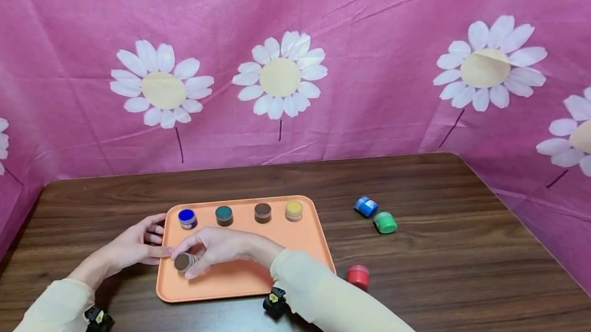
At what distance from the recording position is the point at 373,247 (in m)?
0.568

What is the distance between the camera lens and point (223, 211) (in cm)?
55.7

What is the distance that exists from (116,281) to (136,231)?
0.339 ft

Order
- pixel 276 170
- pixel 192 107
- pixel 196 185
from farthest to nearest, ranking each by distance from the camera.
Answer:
pixel 276 170, pixel 196 185, pixel 192 107

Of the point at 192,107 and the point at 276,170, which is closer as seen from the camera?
the point at 192,107

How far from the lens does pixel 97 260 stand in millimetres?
388

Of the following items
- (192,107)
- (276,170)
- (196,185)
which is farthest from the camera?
(276,170)

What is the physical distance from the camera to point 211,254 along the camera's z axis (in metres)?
0.437

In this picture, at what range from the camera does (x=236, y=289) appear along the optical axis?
1.562 ft

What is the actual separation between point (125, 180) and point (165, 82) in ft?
0.960

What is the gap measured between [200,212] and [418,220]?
43.3cm

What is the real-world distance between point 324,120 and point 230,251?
38.1 centimetres

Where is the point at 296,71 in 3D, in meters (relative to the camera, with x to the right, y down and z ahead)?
(-0.001, -0.203, 0.590)

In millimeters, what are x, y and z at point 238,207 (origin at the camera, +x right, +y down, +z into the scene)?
(-117, 96, 600)

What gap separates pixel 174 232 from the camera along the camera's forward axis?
0.539 metres

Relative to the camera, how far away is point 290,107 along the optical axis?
63.9cm

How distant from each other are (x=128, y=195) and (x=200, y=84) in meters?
0.316

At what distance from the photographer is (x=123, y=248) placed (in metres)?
0.420

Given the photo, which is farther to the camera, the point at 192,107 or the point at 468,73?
the point at 468,73

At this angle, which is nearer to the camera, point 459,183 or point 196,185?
point 196,185

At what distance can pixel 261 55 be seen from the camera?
55.7cm

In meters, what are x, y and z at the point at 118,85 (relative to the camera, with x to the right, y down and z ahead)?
(-0.313, -0.160, 0.489)

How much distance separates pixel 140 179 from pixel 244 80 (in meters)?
0.348
